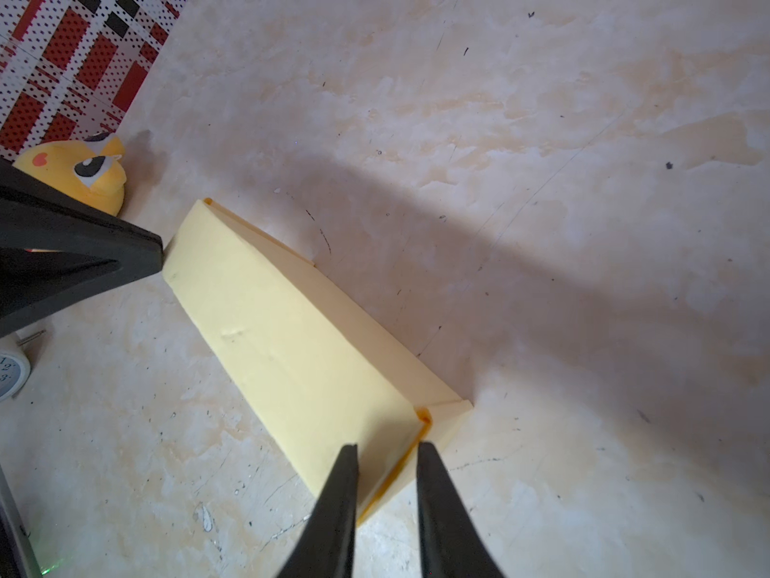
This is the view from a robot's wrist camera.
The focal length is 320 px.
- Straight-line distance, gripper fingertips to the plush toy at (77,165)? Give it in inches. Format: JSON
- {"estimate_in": 16.1}
